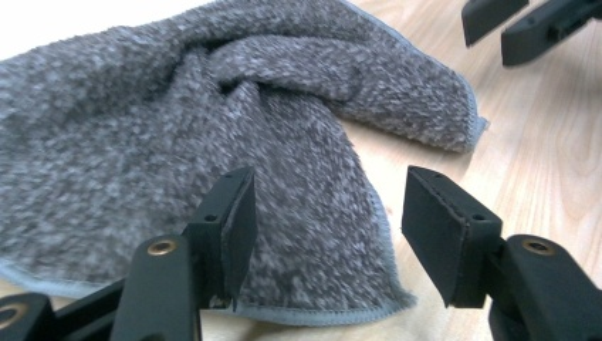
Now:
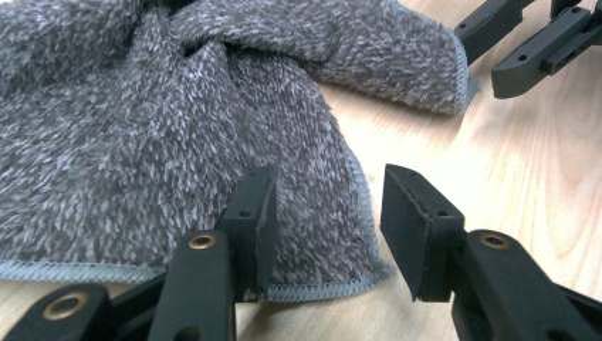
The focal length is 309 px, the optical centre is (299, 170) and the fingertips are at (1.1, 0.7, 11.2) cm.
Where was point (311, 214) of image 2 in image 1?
[336, 244]
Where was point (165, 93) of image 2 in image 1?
[208, 130]
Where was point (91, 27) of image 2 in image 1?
[140, 67]
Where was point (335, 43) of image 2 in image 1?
[358, 85]
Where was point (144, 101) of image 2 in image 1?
[187, 136]
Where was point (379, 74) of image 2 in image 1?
[397, 115]
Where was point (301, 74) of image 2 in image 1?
[326, 113]
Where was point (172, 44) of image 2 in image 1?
[211, 83]
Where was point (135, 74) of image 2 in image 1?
[177, 109]
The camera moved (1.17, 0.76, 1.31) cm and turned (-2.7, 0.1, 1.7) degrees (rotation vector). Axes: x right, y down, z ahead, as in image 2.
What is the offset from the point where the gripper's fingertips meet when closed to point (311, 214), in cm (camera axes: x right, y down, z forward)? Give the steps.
Same point in image 1: (336, 244)
Lens distortion: small
Corrected for the turn = (336, 244) rotated by (2.7, -0.1, -1.7) degrees = (337, 228)
Disparity in x = 337 − 311 = 26 px
Pixels from centre = 337 − 299 = 38 px
Depth = (focal length × move right − pixels from centre × move ahead) / disparity = (309 × 1.17 − 38 × 1.31) / 26 = (361.53 − 49.78) / 26 = 311.75 / 26 = 12.0 cm
Right of the camera = (x − centre x) × depth / focal length = (311 − 299) × 12.0 / 309 = 0.5 cm
Down from the camera = (y − centre y) × depth / focal length = (214 − 170) × 12.0 / 309 = 1.7 cm
From the fingertips = (right, down, depth) − fingertips = (0.5, 1.7, 12.0) − (1.1, 0.7, 11.2) = (-0.6, 1.0, 0.8) cm
Between the fingers? maybe
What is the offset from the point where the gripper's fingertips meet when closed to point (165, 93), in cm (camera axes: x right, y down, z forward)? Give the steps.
Same point in image 1: (208, 130)
Lens distortion: small
Corrected for the turn = (208, 130) rotated by (2.7, -0.1, -1.7) degrees = (205, 118)
Disparity in x = 205 − 165 = 40 px
Pixels from centre = 205 − 299 = -94 px
Depth = (focal length × move right − pixels from centre × move ahead) / disparity = (309 × 1.17 − (-94) × 1.31) / 40 = (361.53 − (-123.14)) / 40 = 484.67 / 40 = 12.1 cm
Right of the camera = (x − centre x) × depth / focal length = (165 − 299) × 12.1 / 309 = -5.2 cm
Down from the camera = (y − centre y) × depth / focal length = (93 − 170) × 12.1 / 309 = -3.0 cm
From the fingertips = (right, down, depth) − fingertips = (-5.2, -3.0, 12.1) − (1.1, 0.7, 11.2) = (-6.3, -3.7, 0.9) cm
Between the fingers? no
